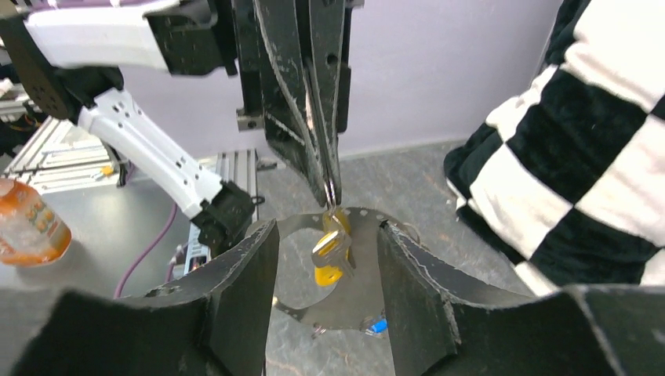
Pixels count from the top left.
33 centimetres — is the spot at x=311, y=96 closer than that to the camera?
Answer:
Yes
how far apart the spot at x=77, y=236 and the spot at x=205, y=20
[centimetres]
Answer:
Approximately 56.8 centimetres
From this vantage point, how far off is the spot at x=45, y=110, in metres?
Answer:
Approximately 0.426 metres
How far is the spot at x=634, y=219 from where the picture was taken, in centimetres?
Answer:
Approximately 44.5 centimetres
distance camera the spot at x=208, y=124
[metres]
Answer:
Approximately 0.772 metres
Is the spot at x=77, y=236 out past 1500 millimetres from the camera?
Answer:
No
